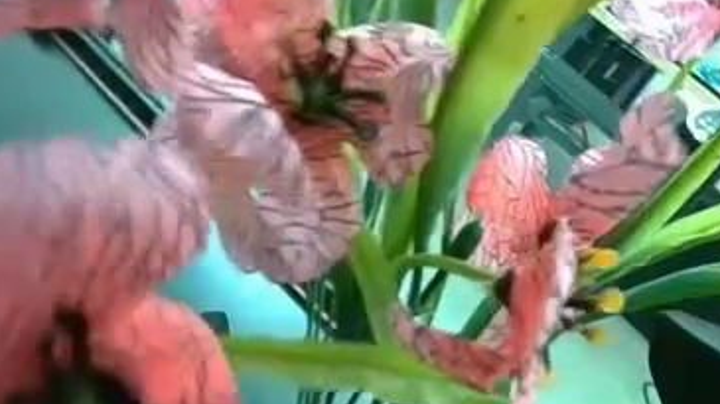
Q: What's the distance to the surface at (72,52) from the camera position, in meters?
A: 0.573 m.
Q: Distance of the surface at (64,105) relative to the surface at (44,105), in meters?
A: 0.015 m.
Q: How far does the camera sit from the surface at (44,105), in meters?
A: 0.507 m.
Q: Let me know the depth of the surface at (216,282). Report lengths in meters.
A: 0.453 m.
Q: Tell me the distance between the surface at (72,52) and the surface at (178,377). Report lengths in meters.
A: 0.557 m.
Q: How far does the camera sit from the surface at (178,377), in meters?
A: 0.086 m.
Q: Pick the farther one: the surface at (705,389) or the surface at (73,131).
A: The surface at (73,131).
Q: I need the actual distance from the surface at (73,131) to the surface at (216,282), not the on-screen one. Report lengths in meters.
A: 0.168 m.
